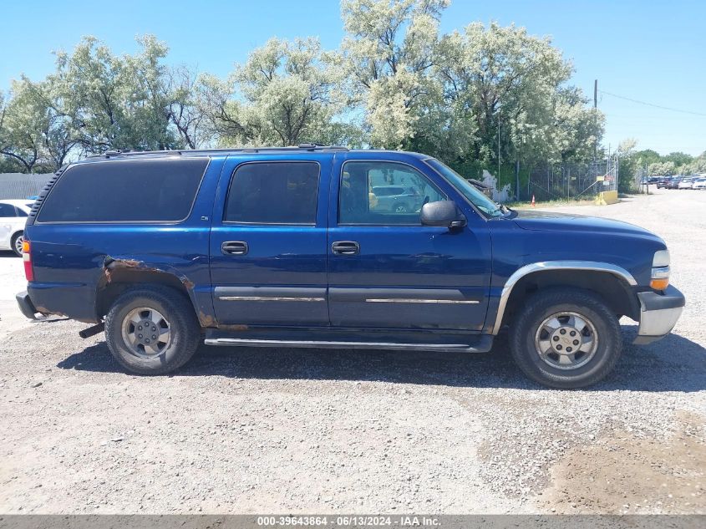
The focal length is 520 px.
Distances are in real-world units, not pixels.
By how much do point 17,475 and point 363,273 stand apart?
2.78 m

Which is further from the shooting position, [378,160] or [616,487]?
[378,160]

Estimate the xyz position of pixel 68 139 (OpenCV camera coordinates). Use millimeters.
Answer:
(-19855, -8676, 36281)

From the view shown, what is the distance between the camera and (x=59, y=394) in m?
4.55

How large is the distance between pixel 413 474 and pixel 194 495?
1.32 m

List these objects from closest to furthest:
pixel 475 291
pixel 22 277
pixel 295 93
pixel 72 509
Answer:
1. pixel 72 509
2. pixel 475 291
3. pixel 22 277
4. pixel 295 93

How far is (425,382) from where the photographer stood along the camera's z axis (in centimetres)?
458

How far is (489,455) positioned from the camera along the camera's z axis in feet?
11.1

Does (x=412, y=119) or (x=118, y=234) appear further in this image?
(x=412, y=119)

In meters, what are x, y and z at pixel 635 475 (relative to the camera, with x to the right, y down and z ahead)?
(1.70, 1.27, 3.13)

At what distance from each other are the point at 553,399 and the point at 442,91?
33706 millimetres

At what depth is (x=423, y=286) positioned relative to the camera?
4.35 meters

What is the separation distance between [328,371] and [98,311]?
2.29 metres

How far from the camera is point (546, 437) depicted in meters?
3.59

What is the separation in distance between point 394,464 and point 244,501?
950 mm

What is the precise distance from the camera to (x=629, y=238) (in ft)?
13.9

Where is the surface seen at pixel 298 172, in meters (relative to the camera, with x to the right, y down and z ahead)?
(-0.49, -0.83, 4.68)

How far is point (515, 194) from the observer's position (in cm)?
3934

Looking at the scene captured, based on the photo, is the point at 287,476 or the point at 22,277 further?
the point at 22,277

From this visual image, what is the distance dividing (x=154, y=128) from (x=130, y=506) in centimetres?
3580

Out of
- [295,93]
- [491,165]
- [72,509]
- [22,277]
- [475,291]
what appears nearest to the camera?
[72,509]

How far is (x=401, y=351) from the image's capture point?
5.40 m

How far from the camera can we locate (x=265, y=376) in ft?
15.8
